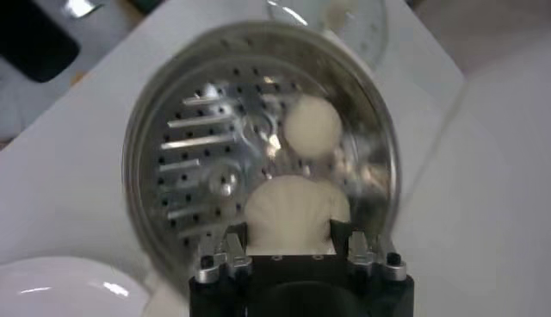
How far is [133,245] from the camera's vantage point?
42.4 centimetres

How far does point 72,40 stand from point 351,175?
37.01 inches

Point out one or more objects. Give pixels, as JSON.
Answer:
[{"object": "steamed baozi", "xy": [295, 214]}]

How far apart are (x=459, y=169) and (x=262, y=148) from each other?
0.454m

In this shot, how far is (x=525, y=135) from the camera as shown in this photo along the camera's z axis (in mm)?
513

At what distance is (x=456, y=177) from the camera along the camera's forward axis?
0.570 meters

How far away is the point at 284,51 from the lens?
13.23 inches

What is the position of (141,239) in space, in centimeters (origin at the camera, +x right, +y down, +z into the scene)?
(-11.3, 6.2, 23.5)

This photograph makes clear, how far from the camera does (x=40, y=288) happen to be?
37.0 cm

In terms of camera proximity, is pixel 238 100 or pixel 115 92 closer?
pixel 238 100

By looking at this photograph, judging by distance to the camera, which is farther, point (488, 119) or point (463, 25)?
point (463, 25)

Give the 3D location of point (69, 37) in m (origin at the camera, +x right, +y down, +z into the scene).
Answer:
(-0.628, -0.380, 0.845)

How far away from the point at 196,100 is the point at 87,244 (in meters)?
0.270

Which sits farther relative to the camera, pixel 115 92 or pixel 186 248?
pixel 115 92

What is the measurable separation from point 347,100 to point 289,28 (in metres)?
0.120

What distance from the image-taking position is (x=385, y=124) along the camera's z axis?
343 mm

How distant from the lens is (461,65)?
2.678ft

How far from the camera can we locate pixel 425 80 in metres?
0.676
